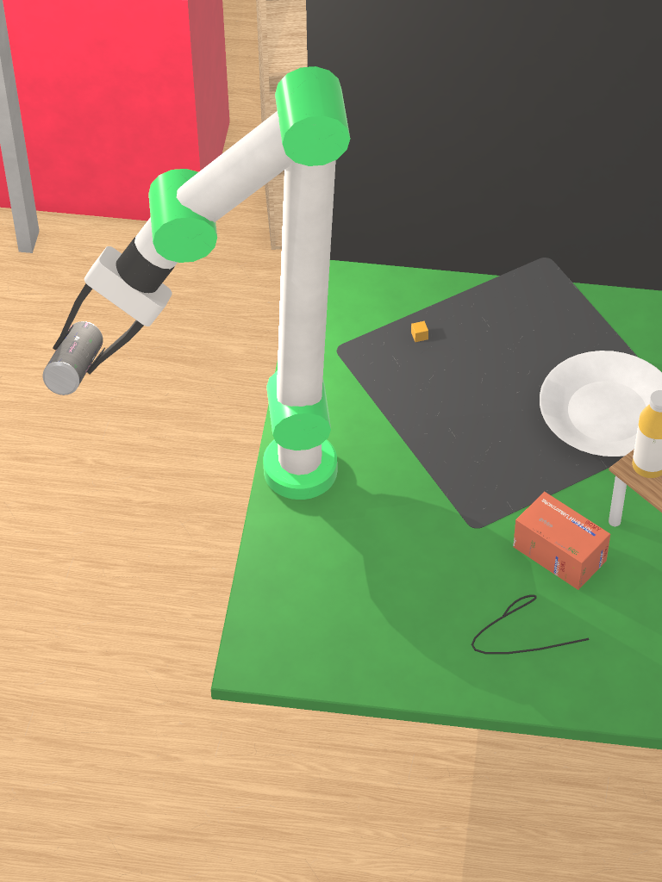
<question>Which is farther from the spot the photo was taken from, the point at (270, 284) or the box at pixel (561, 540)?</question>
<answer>point at (270, 284)</answer>
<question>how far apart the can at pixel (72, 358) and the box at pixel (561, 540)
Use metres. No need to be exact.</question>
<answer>0.8</answer>
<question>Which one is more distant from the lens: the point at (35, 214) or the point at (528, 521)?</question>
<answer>point at (35, 214)</answer>
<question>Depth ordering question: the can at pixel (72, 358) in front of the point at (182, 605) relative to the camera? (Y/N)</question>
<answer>Y.</answer>
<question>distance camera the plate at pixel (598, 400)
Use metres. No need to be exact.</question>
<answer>3.4</answer>
